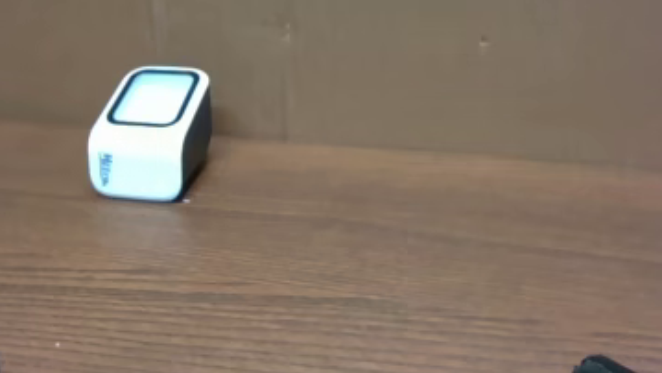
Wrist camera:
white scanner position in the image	(152,133)
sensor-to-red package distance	not visible
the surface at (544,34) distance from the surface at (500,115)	9 cm
